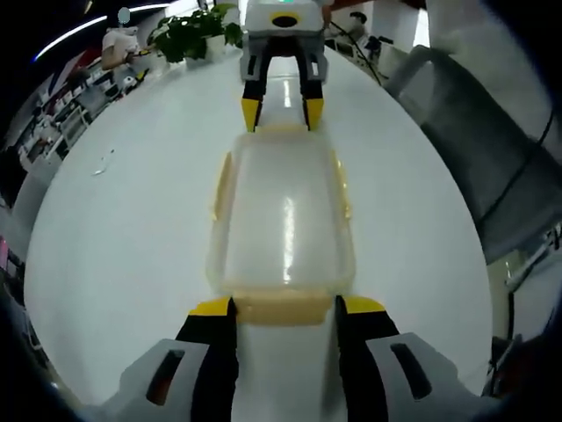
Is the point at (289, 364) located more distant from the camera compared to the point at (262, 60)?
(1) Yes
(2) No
2
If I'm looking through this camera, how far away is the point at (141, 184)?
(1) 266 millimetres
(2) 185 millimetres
2
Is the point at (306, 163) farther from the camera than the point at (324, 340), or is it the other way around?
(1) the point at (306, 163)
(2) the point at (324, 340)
1
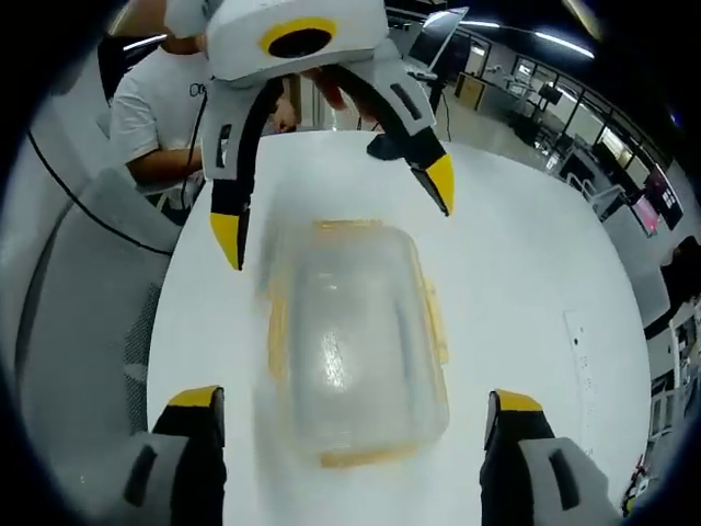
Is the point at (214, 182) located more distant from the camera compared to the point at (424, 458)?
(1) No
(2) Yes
1
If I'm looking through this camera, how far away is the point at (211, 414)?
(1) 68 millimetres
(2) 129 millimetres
1
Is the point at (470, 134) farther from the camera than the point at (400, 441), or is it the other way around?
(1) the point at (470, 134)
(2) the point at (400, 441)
1
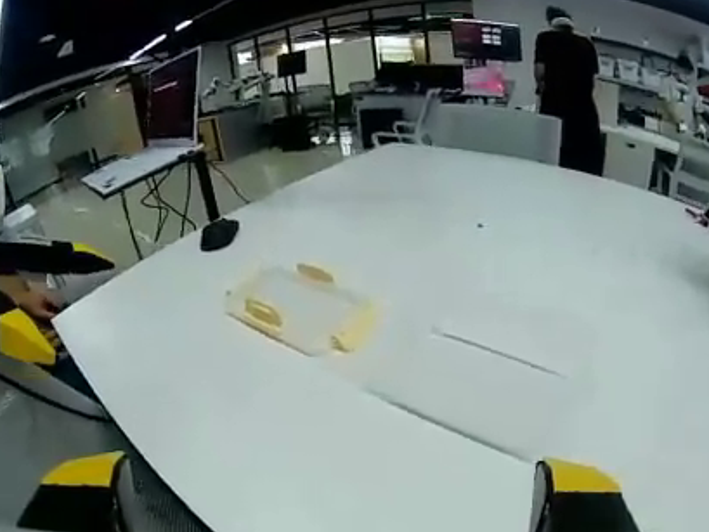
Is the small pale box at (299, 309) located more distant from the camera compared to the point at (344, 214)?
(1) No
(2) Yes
1
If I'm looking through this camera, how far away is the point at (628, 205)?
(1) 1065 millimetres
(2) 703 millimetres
2
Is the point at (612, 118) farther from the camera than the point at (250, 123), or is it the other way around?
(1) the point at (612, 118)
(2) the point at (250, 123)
2
